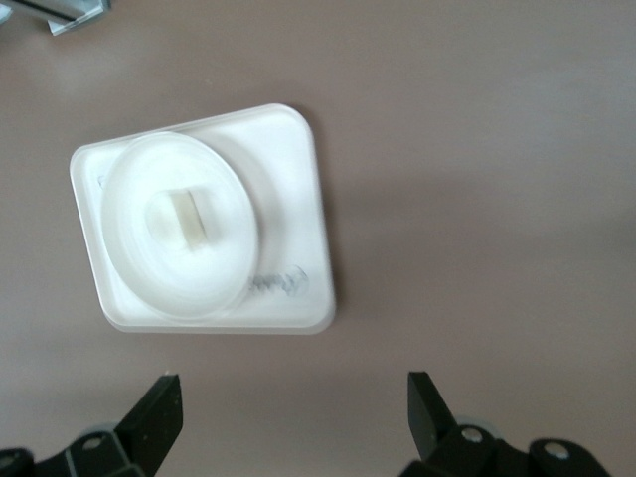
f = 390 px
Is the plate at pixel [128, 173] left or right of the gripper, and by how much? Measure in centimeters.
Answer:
Maybe 20.1 centimeters left.
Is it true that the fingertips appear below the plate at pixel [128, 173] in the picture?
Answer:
Yes.
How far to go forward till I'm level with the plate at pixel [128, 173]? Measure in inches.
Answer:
Roughly 11.1 inches ahead of the tips.
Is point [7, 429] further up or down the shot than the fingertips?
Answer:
Point [7, 429] is further down in the shot.
